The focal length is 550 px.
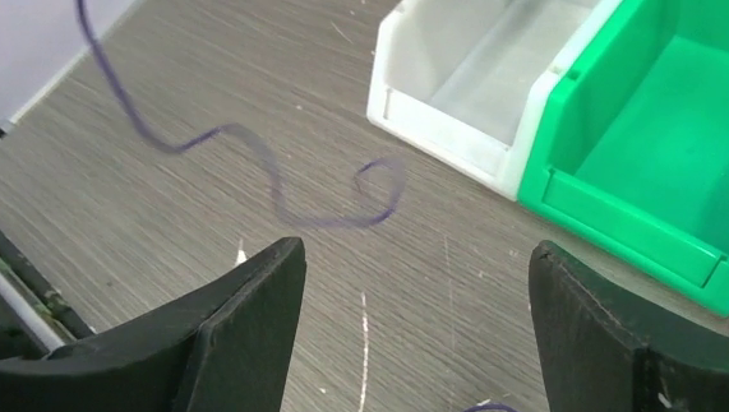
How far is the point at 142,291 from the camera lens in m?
0.411

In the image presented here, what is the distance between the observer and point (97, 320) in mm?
413

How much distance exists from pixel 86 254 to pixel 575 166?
0.367 meters

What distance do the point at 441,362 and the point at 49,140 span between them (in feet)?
1.395

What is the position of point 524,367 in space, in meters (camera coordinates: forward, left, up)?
(0.292, -0.086, -0.087)

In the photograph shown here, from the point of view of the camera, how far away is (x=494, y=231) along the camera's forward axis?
334 millimetres

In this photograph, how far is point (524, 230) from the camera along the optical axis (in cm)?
32.8

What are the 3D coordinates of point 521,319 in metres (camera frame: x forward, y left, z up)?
(0.304, -0.089, -0.064)

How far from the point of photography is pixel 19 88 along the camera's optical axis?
0.639 meters

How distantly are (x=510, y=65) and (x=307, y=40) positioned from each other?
183mm

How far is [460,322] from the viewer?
316 millimetres

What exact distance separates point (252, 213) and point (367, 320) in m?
0.125

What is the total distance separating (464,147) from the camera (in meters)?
0.323

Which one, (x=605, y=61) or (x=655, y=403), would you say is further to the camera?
(x=605, y=61)

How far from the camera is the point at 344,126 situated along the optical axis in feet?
1.366

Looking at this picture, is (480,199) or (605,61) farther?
(480,199)

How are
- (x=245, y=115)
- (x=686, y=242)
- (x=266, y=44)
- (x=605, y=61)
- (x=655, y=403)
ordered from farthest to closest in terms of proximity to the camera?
(x=266, y=44), (x=245, y=115), (x=605, y=61), (x=686, y=242), (x=655, y=403)

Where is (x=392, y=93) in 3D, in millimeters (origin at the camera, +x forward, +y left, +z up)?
(355, -19, 73)

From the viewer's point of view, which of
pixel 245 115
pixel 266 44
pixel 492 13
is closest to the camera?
pixel 492 13

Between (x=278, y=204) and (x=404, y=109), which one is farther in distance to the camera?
(x=278, y=204)

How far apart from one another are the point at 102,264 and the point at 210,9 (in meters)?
0.264

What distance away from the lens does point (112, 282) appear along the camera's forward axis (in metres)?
0.425

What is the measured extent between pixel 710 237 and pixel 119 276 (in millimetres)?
395
